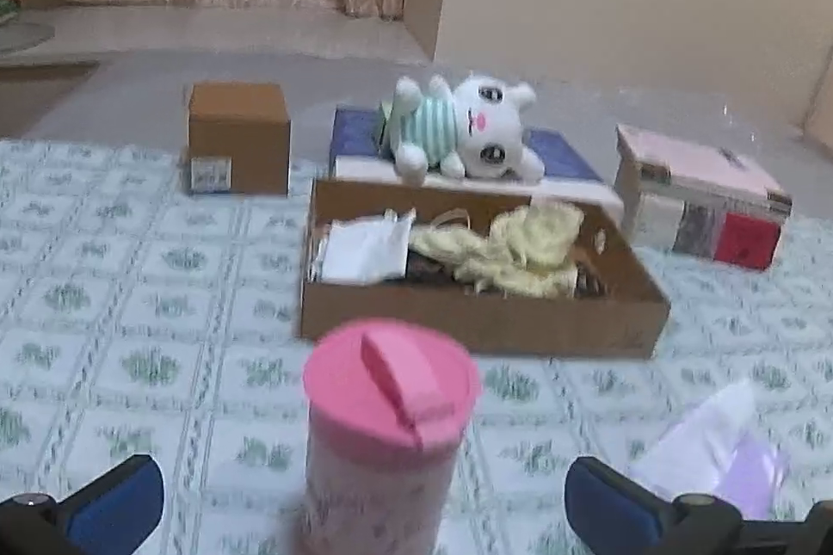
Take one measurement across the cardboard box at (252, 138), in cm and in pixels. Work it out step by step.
True size ≈ 12.0 cm
Opposite edges: (188, 138), (289, 138)
Apparent size = 289 - 188 = 101 px
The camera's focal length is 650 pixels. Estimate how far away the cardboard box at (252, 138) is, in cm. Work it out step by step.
Depth = focal length · true size / apparent size = 650 · 12.0 / 101 = 77.2 cm
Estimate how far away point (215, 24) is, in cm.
172.5
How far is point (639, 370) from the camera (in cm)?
56.5
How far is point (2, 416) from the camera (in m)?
0.427
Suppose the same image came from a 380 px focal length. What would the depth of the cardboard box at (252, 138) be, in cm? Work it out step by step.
Depth = focal length · true size / apparent size = 380 · 12.0 / 101 = 45.1 cm
